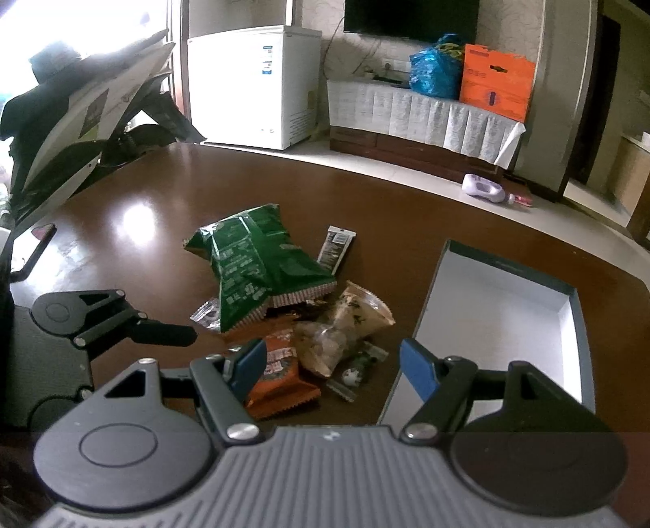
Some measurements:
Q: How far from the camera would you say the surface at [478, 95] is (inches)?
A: 51.0
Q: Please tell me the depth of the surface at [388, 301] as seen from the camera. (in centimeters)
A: 28.5
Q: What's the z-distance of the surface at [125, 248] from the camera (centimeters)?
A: 33.2
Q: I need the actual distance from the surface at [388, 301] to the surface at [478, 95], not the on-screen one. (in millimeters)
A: 1589
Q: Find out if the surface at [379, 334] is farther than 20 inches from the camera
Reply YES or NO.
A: NO
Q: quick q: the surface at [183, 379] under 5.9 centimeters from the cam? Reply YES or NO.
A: NO
